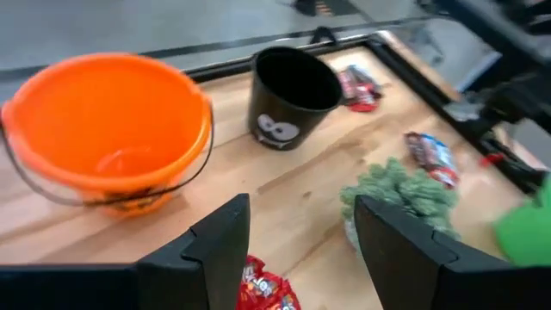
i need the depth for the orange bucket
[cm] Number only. 34.0
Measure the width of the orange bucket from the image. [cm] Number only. 16.7
